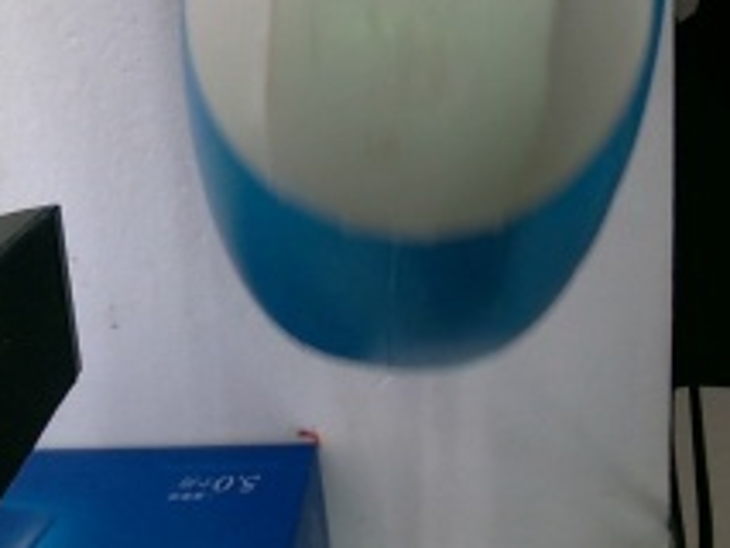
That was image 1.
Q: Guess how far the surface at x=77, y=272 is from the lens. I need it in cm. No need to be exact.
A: 29cm
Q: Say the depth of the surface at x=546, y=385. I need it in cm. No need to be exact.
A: 29cm
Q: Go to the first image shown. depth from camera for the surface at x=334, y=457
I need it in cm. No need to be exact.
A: 31cm
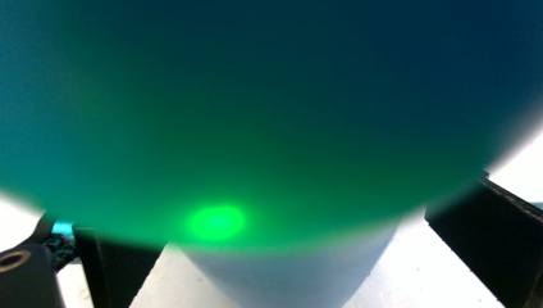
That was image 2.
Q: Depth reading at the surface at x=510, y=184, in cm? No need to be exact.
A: 17cm
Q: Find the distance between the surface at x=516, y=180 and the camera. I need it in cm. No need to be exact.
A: 17cm
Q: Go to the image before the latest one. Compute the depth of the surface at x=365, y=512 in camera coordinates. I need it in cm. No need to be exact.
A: 31cm
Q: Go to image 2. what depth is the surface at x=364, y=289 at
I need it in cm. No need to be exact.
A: 14cm
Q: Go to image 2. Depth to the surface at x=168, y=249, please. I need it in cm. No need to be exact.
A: 16cm
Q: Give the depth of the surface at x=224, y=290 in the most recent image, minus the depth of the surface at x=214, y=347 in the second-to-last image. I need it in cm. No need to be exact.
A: -16cm
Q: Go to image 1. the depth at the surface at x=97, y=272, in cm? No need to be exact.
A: 29cm
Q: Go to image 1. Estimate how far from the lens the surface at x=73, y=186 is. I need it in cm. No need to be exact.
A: 28cm
